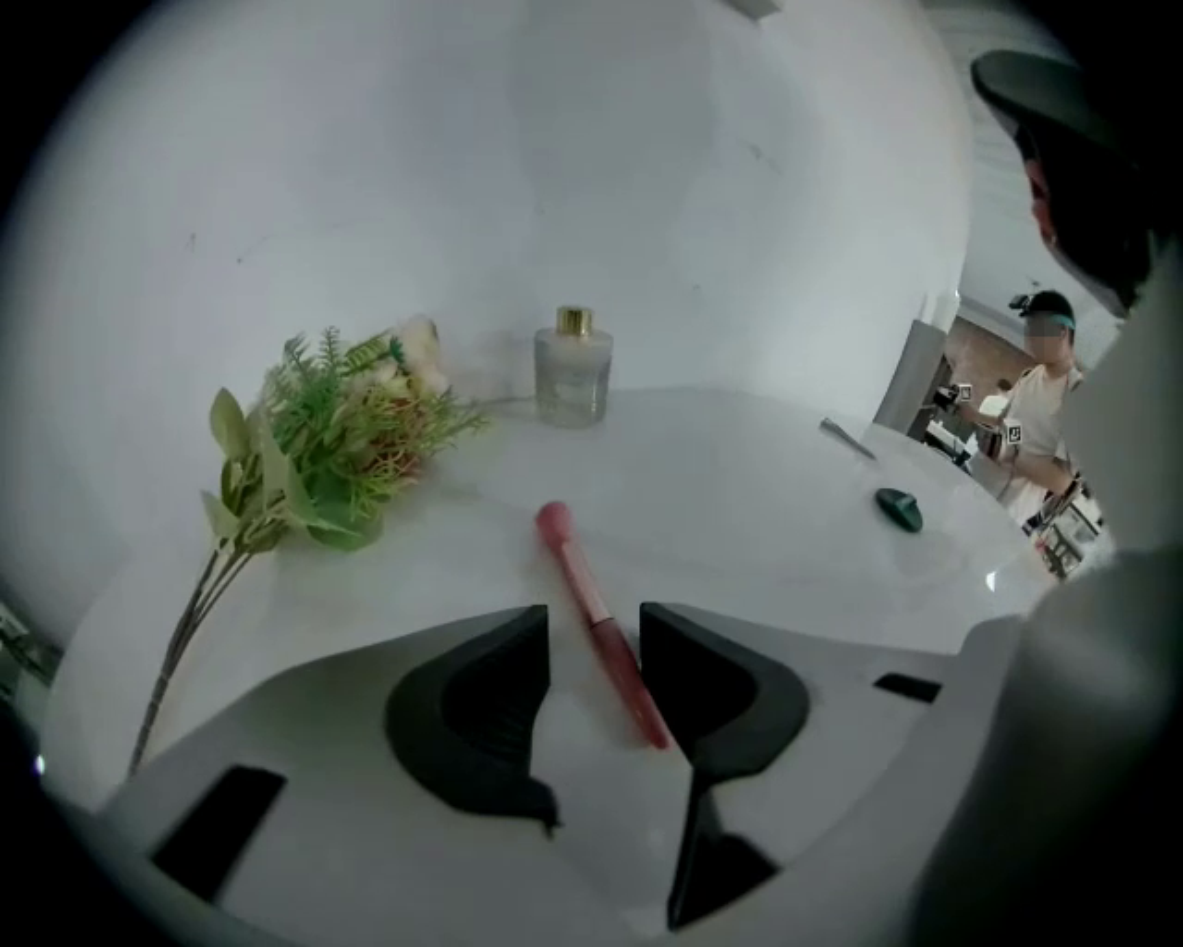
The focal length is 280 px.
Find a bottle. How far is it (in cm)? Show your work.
Pixel: (573, 356)
Endpoints: (573, 307), (573, 426)
Size in pixels = 426 - 307 = 119 px
Physical size ≈ 9.6 cm
Depth = focal length · physical size / size in pixels = 280 · 9.6 / 119 = 22.6 cm
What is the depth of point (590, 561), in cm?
13.4
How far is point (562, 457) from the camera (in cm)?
20.3
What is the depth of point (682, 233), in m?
0.230
